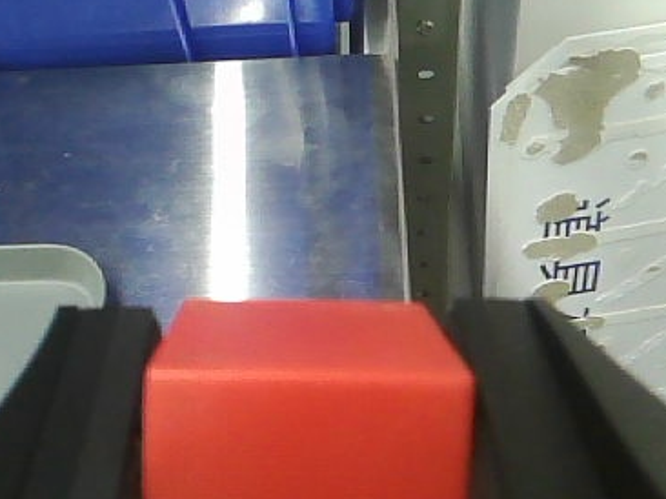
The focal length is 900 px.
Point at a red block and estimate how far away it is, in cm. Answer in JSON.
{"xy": [306, 425], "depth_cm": 9.1}
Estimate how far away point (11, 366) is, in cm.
40.6
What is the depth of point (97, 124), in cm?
51.9
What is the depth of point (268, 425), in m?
0.091
